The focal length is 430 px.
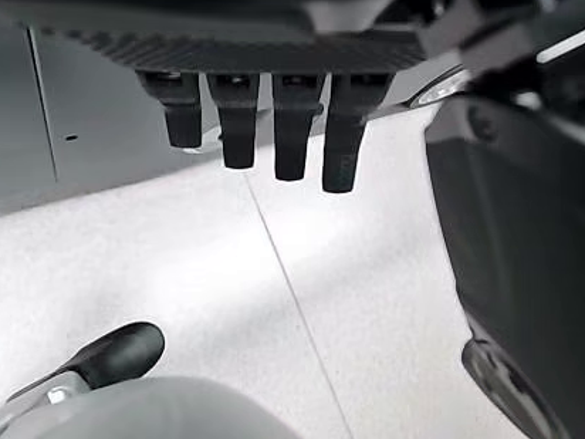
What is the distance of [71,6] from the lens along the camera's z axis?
53mm

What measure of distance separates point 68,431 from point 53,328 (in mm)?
397

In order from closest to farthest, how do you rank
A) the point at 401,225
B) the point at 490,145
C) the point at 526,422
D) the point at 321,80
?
the point at 490,145 < the point at 526,422 < the point at 321,80 < the point at 401,225

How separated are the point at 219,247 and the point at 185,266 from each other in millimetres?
61

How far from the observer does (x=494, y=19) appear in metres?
0.059

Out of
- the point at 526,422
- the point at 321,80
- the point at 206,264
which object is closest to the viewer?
the point at 526,422

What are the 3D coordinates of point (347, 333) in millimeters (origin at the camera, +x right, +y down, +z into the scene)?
(90, 185, 722)

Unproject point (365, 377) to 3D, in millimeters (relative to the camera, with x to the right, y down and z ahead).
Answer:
(120, 258, 729)

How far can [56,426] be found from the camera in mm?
203

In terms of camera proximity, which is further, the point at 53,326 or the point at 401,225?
the point at 401,225

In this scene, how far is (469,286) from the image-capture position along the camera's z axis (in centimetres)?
7.9

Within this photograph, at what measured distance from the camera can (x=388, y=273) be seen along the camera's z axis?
0.795 metres

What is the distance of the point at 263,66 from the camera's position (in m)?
0.078

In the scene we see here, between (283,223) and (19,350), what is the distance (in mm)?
399

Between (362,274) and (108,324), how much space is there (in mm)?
419

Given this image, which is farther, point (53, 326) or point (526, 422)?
point (53, 326)

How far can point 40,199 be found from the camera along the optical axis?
0.548 meters

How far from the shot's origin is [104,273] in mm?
583

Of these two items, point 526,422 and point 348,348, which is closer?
point 526,422

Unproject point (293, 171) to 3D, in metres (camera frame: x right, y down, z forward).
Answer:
(0.001, -0.020, 0.180)

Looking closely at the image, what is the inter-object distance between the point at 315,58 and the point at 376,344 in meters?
0.735

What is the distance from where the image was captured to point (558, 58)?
2.31 inches
